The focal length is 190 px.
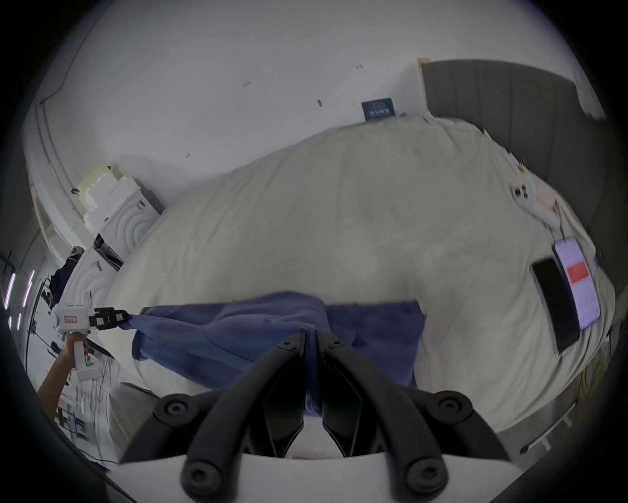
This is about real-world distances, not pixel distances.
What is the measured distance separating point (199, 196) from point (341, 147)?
2.728 ft

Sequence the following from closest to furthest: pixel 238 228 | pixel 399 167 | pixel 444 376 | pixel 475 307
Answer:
pixel 444 376 < pixel 475 307 < pixel 399 167 < pixel 238 228

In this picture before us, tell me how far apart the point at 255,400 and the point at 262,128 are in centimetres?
121.8

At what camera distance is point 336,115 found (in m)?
0.863

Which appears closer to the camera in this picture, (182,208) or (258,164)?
(258,164)

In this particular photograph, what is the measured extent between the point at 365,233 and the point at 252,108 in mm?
1057

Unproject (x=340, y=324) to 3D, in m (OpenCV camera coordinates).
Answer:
(0.032, 0.090, 0.219)

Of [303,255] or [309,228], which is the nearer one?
[303,255]

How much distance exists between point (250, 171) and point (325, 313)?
2.703 ft

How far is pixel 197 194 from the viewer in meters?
1.002

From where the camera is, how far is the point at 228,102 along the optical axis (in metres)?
0.788

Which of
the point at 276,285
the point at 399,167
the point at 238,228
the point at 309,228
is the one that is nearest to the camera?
the point at 276,285

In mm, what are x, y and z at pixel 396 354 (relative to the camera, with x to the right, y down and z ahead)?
(89, 111, 170)

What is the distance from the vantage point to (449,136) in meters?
0.416

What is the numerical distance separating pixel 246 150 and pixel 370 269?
1.145 metres

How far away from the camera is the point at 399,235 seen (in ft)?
0.928

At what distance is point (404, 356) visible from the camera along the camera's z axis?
0.544 ft

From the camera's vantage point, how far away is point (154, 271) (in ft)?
1.776

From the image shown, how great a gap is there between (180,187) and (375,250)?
1619 mm

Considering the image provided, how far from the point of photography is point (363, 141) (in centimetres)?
58.3

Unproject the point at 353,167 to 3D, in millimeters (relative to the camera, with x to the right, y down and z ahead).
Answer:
(106, -234, 473)

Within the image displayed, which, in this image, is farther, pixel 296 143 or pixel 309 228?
pixel 296 143

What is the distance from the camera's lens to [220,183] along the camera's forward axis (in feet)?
2.994
